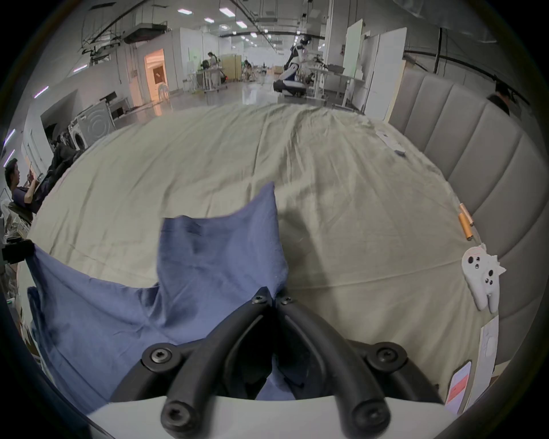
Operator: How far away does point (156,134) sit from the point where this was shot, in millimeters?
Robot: Its depth is about 432 mm.
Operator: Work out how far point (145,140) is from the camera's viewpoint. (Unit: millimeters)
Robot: Close to 408 mm.
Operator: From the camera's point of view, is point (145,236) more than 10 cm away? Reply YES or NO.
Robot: YES.
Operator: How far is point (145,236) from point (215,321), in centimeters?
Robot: Close to 16.5 cm.
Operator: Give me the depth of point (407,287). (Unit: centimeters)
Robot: It's roughly 15.8 cm from the lens.
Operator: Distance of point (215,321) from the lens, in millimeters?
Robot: Maybe 132 mm.
